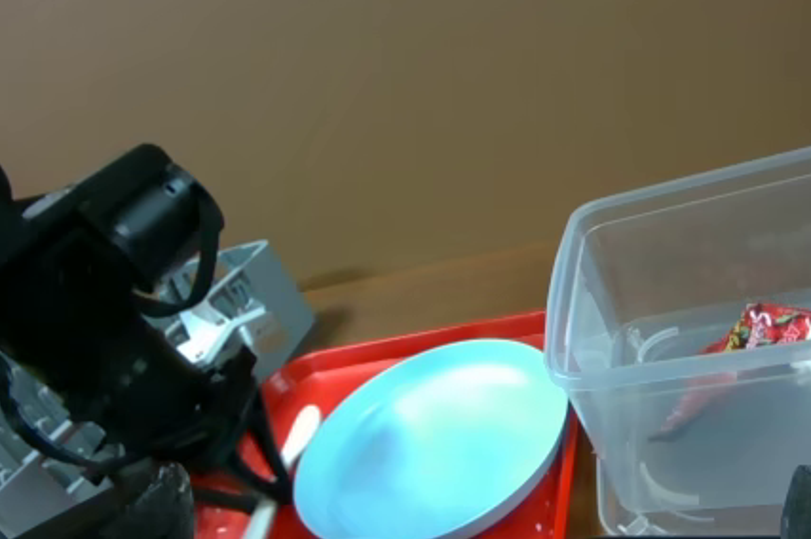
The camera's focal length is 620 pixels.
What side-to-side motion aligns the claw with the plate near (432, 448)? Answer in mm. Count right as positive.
-38
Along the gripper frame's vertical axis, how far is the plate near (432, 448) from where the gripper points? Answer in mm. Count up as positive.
-202
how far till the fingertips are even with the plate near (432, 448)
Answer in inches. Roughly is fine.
10
